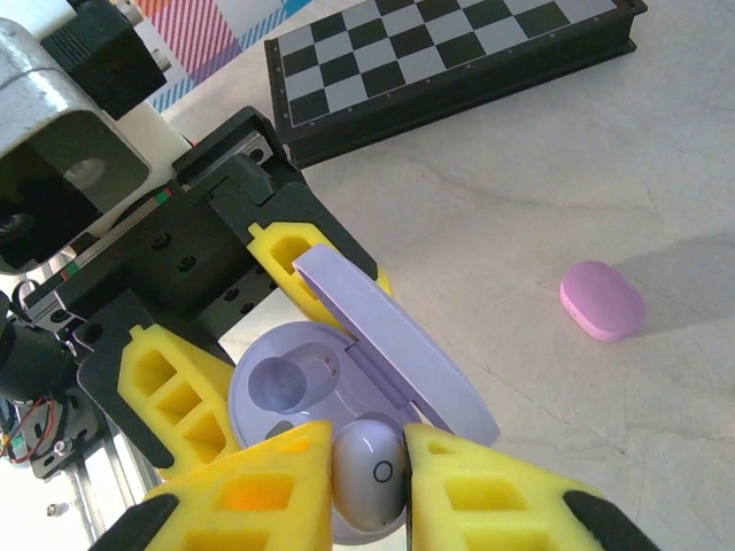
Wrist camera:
| the spot at pixel x=103, y=511/the lavender earbud near x=370, y=467 closer to camera | the lavender earbud near x=370, y=467 |
| the closed pink case near x=603, y=300 depth (from camera) | 307 mm |
| distance from camera to the spot at pixel x=660, y=406 | 291 mm |
| front-most of the spot at pixel x=162, y=185, the spot at pixel x=186, y=496 | the spot at pixel x=186, y=496 |
| range to the spot at pixel x=395, y=511 | 86 mm |
| the spot at pixel x=129, y=346 observed depth | 124 mm |
| camera range to the spot at pixel x=422, y=239 | 399 mm |
| spatial distance the closed pink case near x=603, y=300 to the lavender earbud near x=370, y=467 | 277 mm |
